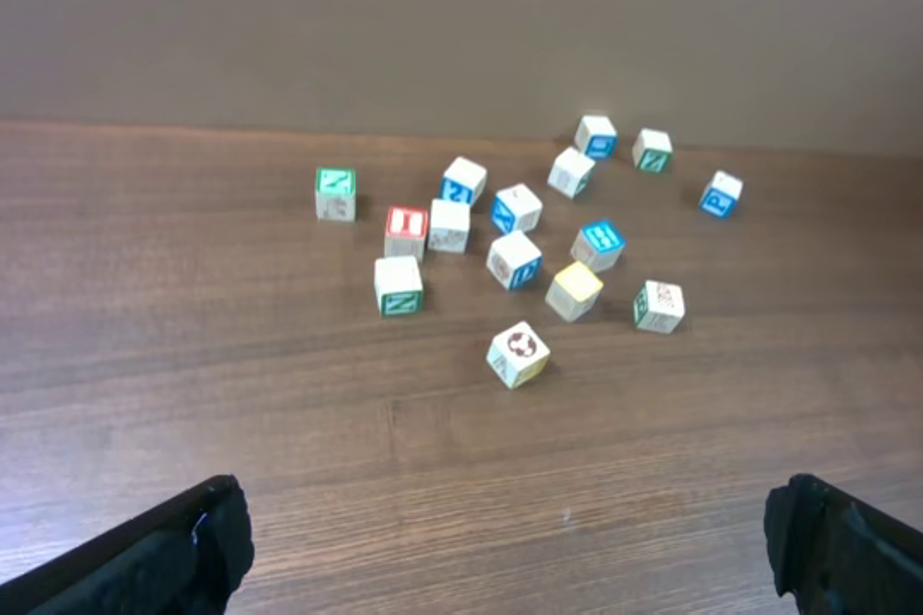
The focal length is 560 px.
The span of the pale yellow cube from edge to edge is 3.7cm.
